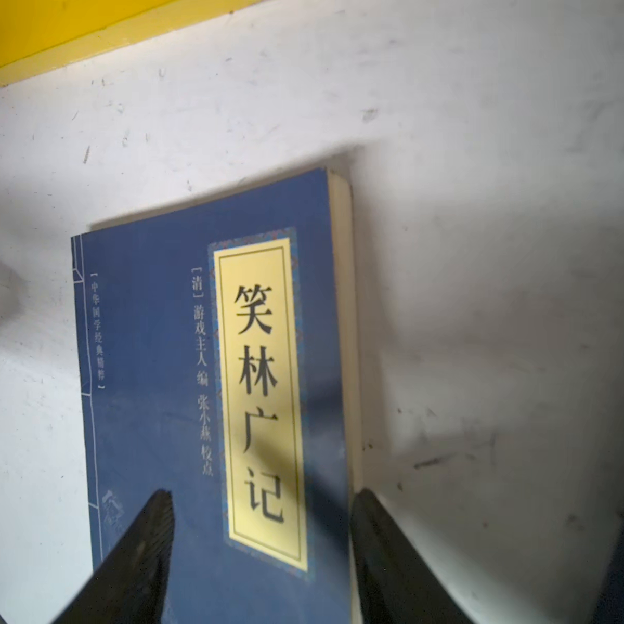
Input: Ignoring the half of the frame that the book is missing from, which half remains to look at, left or right?
Output: Left.
Input: If this photo were flipped left-to-right, on which side would the book appear, left or right?
Output: Right.
